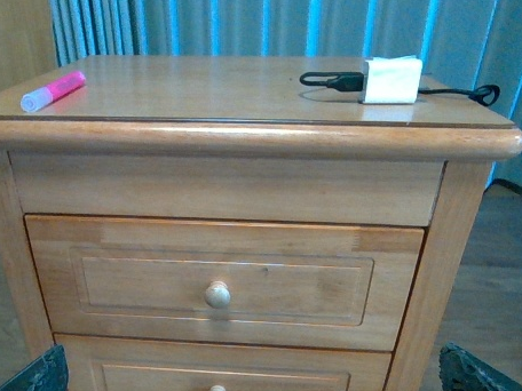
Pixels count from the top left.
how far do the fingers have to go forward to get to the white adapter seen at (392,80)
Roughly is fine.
The white adapter seen at (392,80): 35 centimeters.

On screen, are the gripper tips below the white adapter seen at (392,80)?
Yes.

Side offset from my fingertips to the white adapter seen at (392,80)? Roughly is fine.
Should be 15 centimeters to the right.

